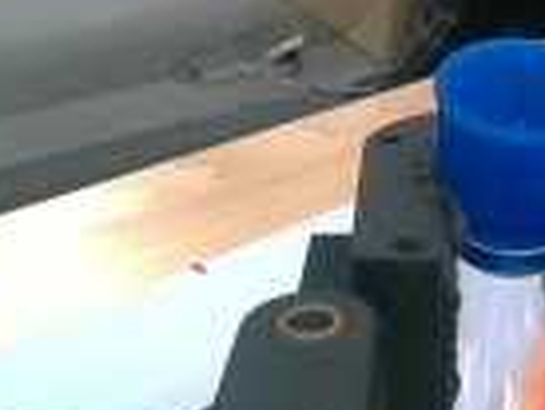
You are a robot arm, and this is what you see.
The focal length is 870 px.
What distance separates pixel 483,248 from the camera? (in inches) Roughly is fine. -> ~3 inches
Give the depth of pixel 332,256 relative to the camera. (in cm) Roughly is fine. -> ~9 centimetres
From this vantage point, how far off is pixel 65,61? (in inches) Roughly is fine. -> ~76 inches
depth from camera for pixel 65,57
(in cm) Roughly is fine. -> ~195 centimetres
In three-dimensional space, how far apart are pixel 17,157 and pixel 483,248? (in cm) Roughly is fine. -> ~162 centimetres
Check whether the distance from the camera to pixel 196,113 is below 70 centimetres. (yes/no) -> no
